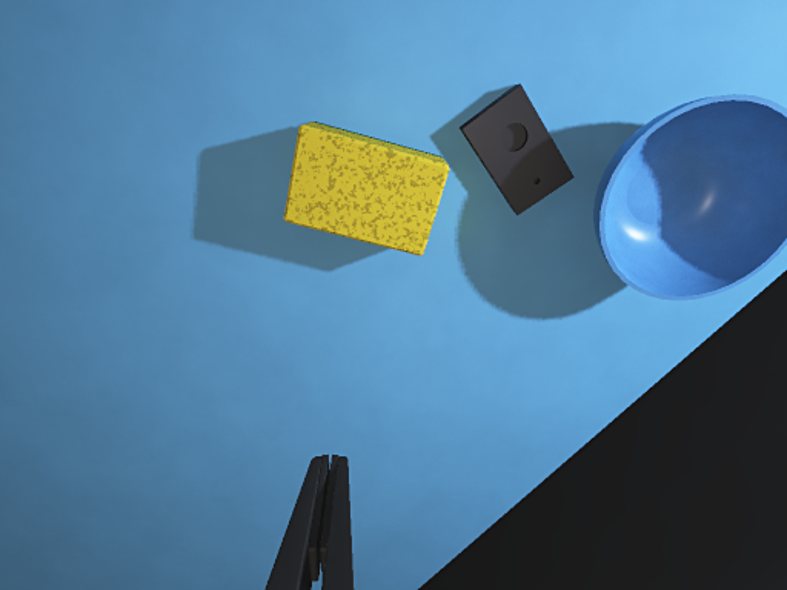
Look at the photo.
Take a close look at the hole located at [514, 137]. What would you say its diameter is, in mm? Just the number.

18

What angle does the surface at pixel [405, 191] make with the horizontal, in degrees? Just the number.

0

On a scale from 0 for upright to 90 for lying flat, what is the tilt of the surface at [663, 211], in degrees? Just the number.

90

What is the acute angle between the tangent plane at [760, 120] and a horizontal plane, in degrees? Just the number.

73

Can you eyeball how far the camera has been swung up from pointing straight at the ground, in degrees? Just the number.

24

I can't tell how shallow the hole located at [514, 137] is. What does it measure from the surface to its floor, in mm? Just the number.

5

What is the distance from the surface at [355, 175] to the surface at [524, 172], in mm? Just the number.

114

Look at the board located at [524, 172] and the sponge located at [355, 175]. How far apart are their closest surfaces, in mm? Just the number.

19

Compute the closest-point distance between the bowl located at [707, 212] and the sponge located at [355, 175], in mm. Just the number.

92

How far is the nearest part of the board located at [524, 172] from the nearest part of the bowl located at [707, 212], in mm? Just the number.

17

